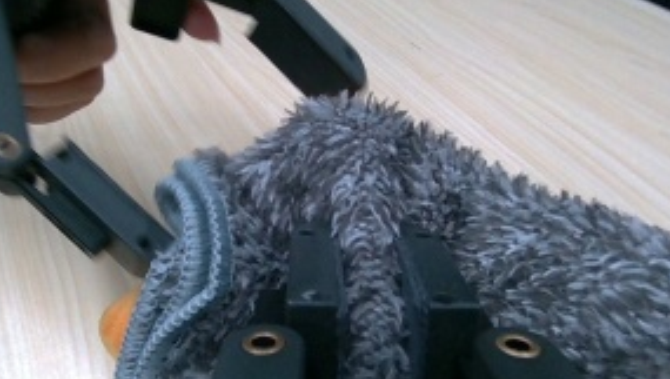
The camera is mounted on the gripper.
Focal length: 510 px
Input: Estimate the camera's range to the surface at 309,323. Answer in cm.
Output: 7.1 cm.
Input: What is the true 3D distance from the surface at 309,323 to the surface at 106,295 (cm)?
Output: 18.5 cm.
Input: Now determine: the surface at 243,1 or the surface at 106,295, which is farther from the camera?
Output: The surface at 106,295.
Input: Of the surface at 624,50 and the surface at 191,238, which has the smaller depth?
Output: The surface at 191,238.
Input: Tell me which of the surface at 410,262 and the surface at 452,198 sits nearer to the lens.
Output: The surface at 410,262.
Input: What's the as-the-crow-flies distance from the surface at 452,198 to the surface at 243,1 (cm)?
Output: 9.2 cm.
Input: Can you estimate how far the surface at 624,50 is from the surface at 191,238 (cm)?
Output: 44.7 cm.
